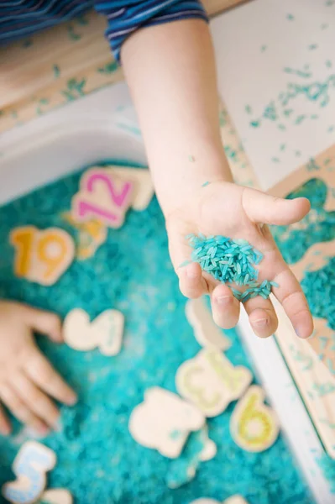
Query: What is the depth value of the wooden number cutout at (211, 381)? Use inches. Leave out the unit.
Result: 22
Query: Please report the distance between the lens and the spot at (96, 47). Use inches. Leave out the unit.
Result: 20
Query: Can you tell how far the spot at (93, 111) is from the camera? Use inches. Leave out the unit.
Result: 20
Query: Distance of the spot at (225, 269) from the lens? Use inches. Leave out the unit.
Result: 15
Query: Distance of the wooden number cutout at (211, 381) relative to the spot at (93, 111)? Use inches. Leave out the unit.
Result: 8
Query: How far into the scene is the spot at (7, 42), counting from the camera? Use inches. Leave out the unit.
Result: 20
Query: Tell me how far it is between the spot at (96, 47) and the spot at (225, 269). Use inches. Leave out the unit.
Result: 8
